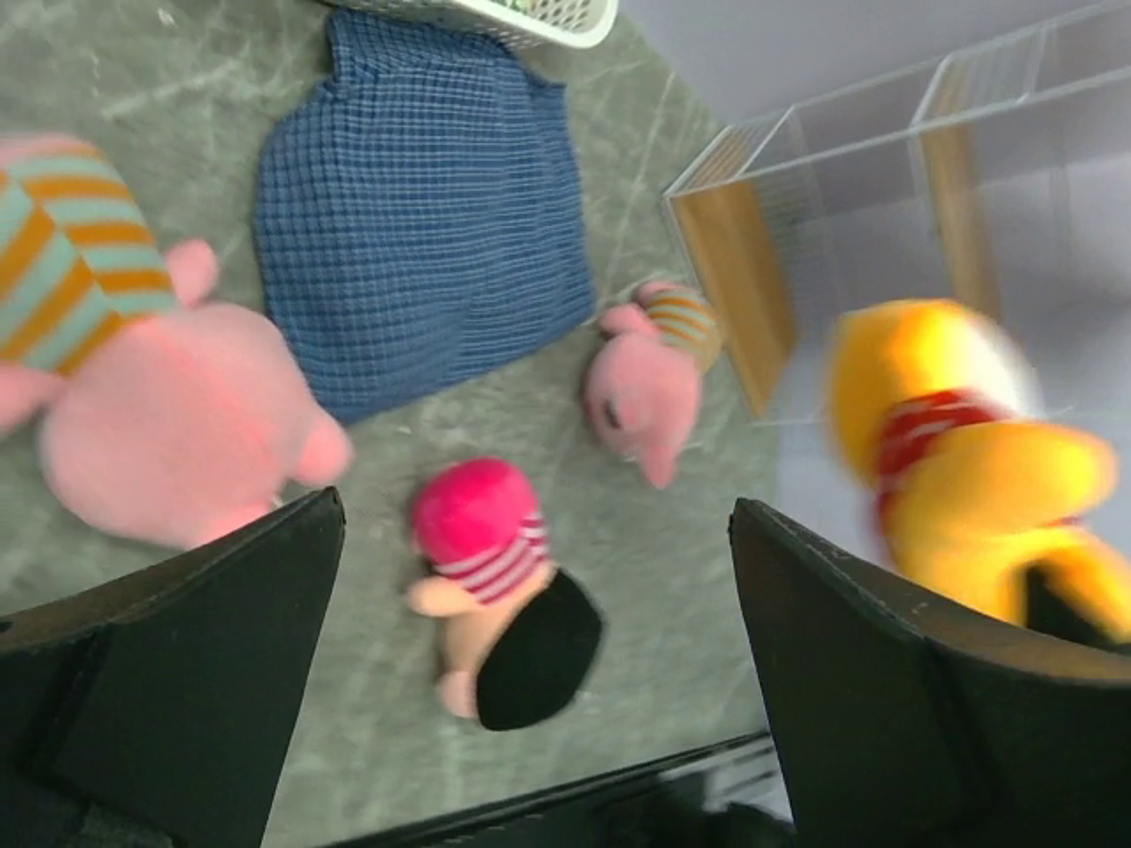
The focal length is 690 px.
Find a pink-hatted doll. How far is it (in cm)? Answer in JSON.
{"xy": [523, 628], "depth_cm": 43.4}
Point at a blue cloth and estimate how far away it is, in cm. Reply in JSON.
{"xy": [421, 237], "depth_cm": 41.5}
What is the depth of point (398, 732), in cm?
44.9
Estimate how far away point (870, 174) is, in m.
0.885
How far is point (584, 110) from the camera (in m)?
0.611
